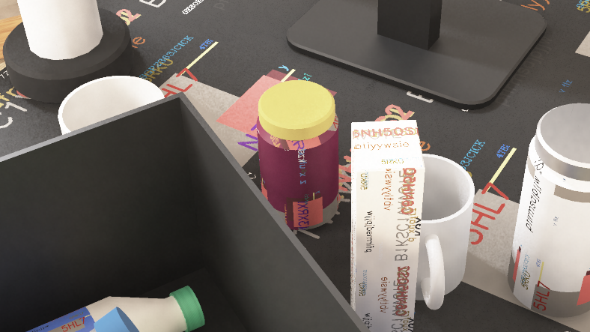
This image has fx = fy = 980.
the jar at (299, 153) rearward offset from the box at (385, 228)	144 mm
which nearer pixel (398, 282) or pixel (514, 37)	Pixel (398, 282)
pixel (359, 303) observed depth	621 mm
